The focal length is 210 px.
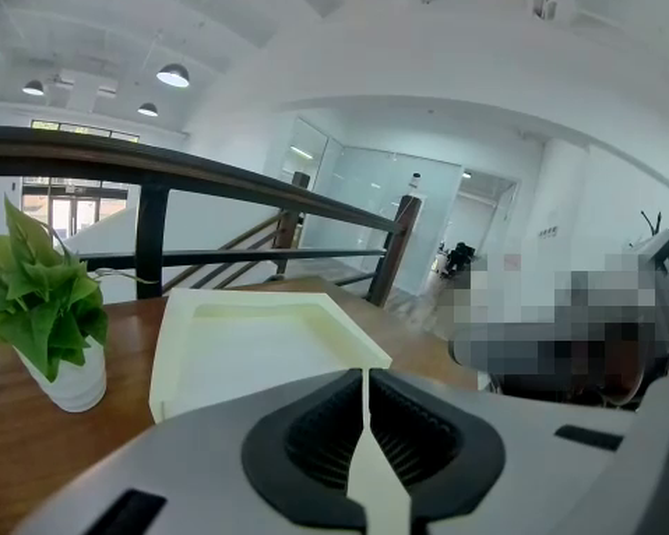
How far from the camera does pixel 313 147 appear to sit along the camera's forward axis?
3.839 meters

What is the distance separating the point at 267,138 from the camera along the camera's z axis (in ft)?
9.319

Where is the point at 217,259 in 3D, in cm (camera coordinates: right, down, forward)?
(-31.8, -2.2, 54.7)

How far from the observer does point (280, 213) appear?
247.7cm

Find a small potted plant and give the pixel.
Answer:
(38,306)

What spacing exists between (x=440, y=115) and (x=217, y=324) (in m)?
4.143

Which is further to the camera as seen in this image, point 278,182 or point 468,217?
point 468,217

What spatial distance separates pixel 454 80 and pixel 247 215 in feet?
7.792

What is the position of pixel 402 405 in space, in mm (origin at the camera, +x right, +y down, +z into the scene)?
(26, 56, 73)

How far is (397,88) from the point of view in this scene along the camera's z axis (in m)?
1.563

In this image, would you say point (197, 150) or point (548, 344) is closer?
point (548, 344)

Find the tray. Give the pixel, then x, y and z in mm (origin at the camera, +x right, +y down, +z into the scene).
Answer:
(253, 334), at (-148, 120, 367)

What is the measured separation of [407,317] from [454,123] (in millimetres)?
3255

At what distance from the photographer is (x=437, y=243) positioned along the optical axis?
11.016 ft

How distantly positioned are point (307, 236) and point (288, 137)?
6.200 ft

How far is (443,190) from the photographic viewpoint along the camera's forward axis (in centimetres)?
322.1

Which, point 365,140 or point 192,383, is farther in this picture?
point 365,140

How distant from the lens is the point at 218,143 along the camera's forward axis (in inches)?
137.86

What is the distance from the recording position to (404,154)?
3496mm
